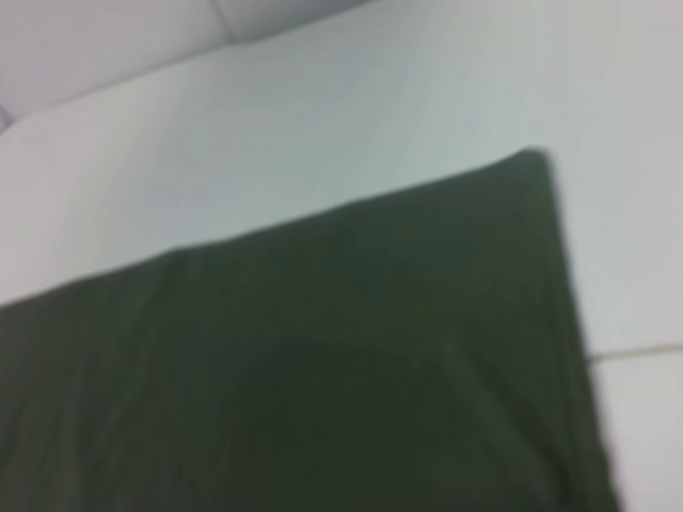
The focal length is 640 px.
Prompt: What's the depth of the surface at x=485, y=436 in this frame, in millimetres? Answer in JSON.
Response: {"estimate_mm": 290}

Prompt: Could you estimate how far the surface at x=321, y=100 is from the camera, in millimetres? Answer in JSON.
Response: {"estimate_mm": 636}

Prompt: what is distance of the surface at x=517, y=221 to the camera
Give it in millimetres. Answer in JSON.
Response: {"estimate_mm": 391}

